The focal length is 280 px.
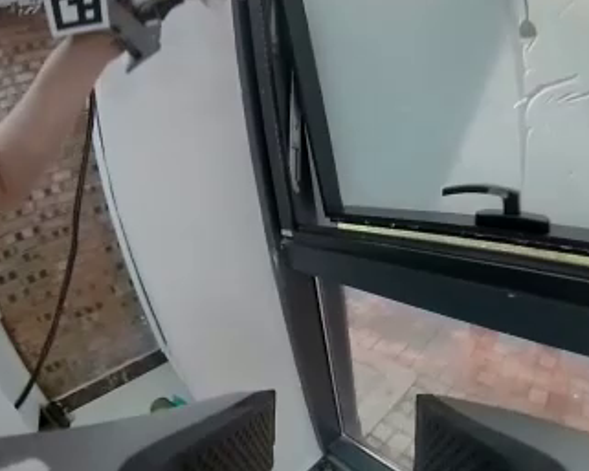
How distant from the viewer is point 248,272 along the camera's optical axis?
0.610 meters

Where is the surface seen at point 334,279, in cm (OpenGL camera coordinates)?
(7.3, -8.1, -50.4)

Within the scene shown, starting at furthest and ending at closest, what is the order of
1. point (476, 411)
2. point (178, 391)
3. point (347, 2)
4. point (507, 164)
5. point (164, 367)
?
point (164, 367)
point (178, 391)
point (347, 2)
point (507, 164)
point (476, 411)

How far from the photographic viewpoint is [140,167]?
481 millimetres

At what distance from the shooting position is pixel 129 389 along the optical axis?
4.734 ft

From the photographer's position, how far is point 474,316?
0.979 feet

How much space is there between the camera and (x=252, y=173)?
58.0 centimetres

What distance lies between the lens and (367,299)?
2.057m

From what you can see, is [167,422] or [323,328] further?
[323,328]

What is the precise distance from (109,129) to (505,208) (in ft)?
2.114

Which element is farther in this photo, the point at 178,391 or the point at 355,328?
the point at 355,328

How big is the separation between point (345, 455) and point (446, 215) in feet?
2.790

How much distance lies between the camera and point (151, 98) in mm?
467

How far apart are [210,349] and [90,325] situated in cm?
129.9

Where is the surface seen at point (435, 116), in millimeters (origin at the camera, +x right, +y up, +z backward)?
(217, 196, -390)

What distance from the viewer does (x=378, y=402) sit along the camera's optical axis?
116.1 centimetres

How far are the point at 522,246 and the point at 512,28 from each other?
11.95 inches

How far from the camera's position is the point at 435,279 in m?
0.333

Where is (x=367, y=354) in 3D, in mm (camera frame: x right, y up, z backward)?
(419, -705, -1501)

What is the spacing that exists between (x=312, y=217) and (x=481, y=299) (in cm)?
38.9

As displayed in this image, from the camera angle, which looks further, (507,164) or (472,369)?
(472,369)

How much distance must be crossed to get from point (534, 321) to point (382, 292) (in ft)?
0.745

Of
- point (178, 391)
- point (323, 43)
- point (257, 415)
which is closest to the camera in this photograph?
point (257, 415)
